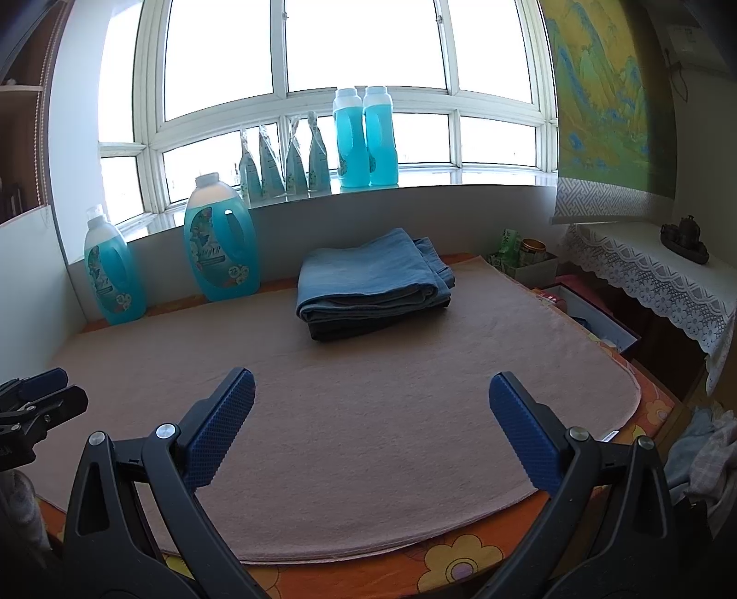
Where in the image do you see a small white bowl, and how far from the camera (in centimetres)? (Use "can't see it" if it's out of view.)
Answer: can't see it
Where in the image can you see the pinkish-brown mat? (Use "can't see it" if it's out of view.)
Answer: (x=369, y=406)
